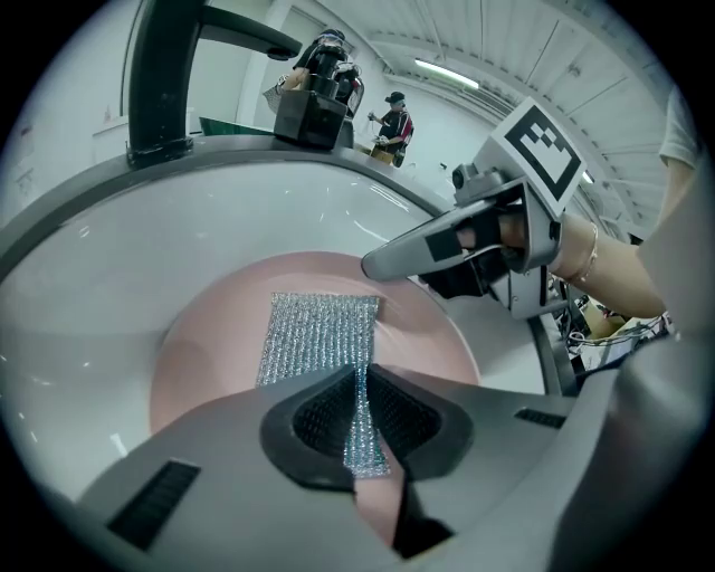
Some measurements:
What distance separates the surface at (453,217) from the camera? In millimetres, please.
About 95 millimetres.

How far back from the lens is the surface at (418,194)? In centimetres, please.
19.7 centimetres from the camera.

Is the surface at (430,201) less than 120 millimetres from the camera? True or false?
false

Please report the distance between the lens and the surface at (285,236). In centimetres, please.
17.9 centimetres, roughly.

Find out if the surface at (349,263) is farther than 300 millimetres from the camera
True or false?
false

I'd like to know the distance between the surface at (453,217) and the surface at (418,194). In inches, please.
Approximately 5.0 inches.

